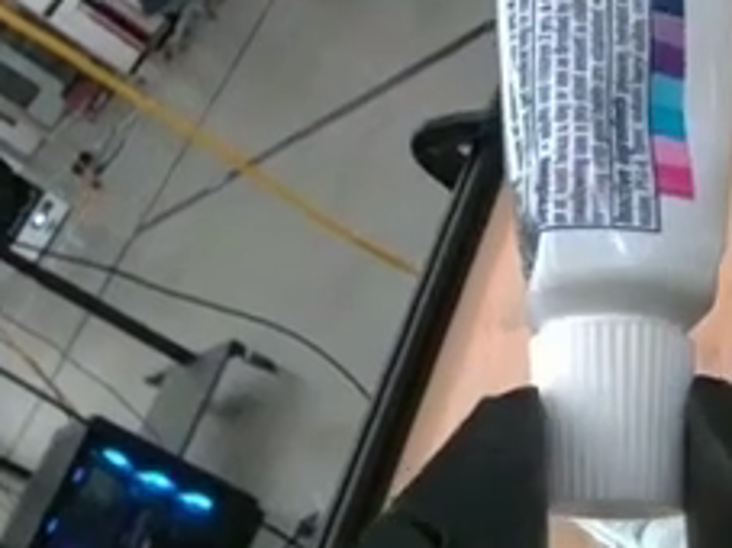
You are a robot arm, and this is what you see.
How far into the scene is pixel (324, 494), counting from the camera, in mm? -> approx. 2455 mm
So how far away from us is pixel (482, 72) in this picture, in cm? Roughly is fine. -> approx. 314 cm
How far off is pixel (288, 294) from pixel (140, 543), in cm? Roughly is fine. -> approx. 106 cm
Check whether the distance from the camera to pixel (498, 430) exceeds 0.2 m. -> nope
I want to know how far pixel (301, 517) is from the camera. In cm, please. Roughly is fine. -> approx. 248 cm
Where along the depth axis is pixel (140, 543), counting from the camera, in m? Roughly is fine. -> approx. 2.50 m
